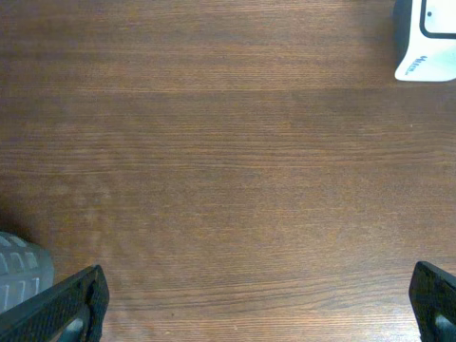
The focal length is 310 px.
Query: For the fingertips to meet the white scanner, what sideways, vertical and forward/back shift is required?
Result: Right: 20.9 cm; up: 6.9 cm; forward: 32.4 cm.
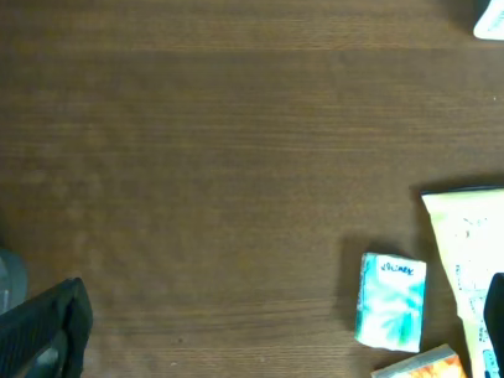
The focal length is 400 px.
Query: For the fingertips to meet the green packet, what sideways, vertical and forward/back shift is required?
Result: Right: 8.4 cm; down: 19.4 cm; forward: 17.8 cm.
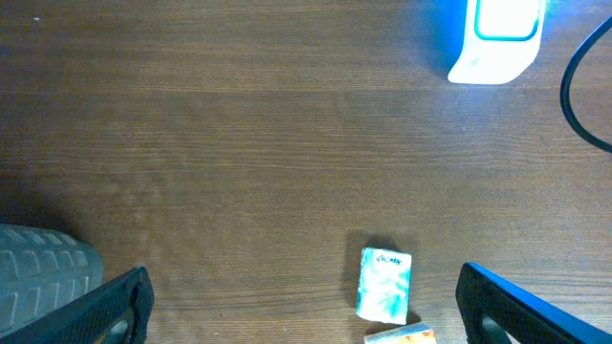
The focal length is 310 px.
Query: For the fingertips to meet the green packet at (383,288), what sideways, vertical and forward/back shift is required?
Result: Right: 8.4 cm; down: 19.1 cm; forward: 17.9 cm.
